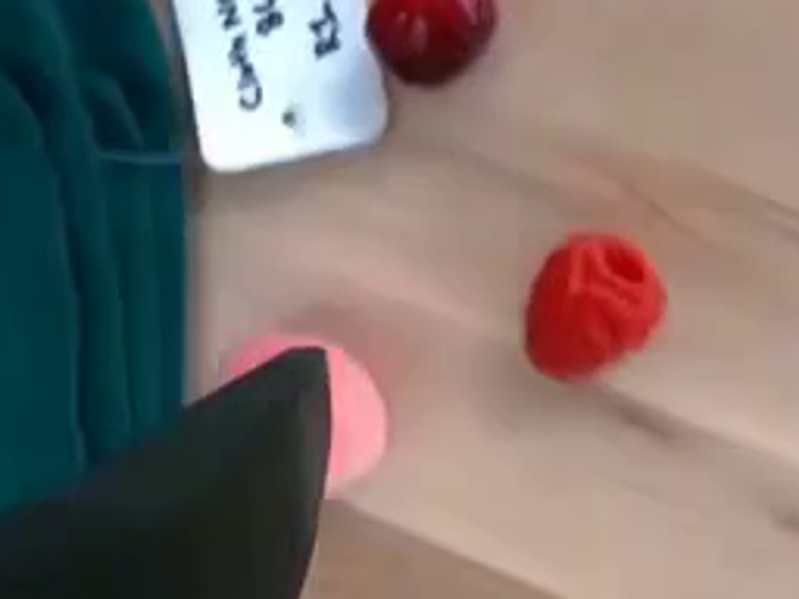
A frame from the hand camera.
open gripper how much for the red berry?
2.4 cm
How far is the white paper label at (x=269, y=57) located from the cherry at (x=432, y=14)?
3.8 cm
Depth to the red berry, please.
16.9 cm
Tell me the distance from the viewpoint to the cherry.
16.7 cm
